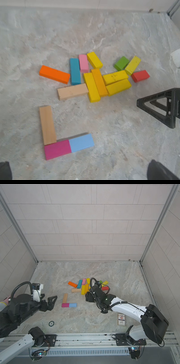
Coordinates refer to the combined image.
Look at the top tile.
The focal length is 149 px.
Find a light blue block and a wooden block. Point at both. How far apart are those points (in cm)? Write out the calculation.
Light blue block: pixel (81, 142), depth ≈ 35.7 cm
Wooden block: pixel (47, 125), depth ≈ 35.8 cm
Gap in the image plane ≈ 8.9 cm
Depth gap = 35.8 − 35.7 = 0.1 cm
Distance = √(gap in the image plane² + depth gap²) = √(8.9² + 0.1²) = 8.9 cm
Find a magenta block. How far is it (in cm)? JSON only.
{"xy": [56, 149], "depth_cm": 33.6}
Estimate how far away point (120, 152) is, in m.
0.378
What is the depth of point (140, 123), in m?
0.432
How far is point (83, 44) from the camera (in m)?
0.539
